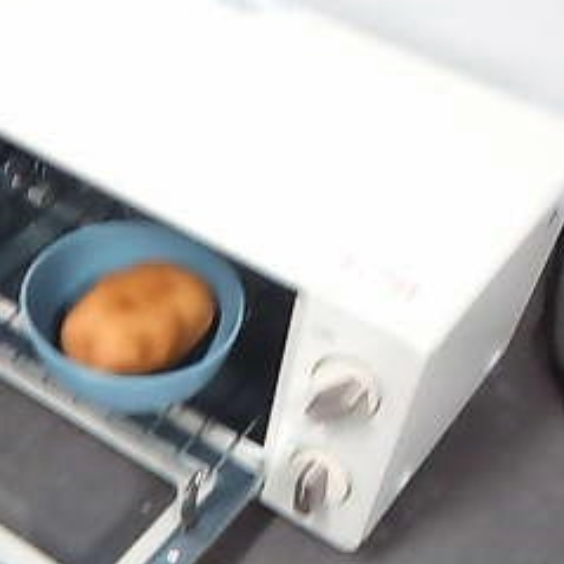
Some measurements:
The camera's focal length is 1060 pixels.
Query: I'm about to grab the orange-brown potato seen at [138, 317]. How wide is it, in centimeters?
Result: 8.3 centimeters.
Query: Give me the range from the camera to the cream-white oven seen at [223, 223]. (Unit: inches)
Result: 20.0 inches.
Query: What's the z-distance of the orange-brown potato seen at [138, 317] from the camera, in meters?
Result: 0.552 meters.
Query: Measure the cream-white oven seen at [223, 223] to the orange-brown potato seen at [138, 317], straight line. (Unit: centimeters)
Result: 7.2 centimeters.
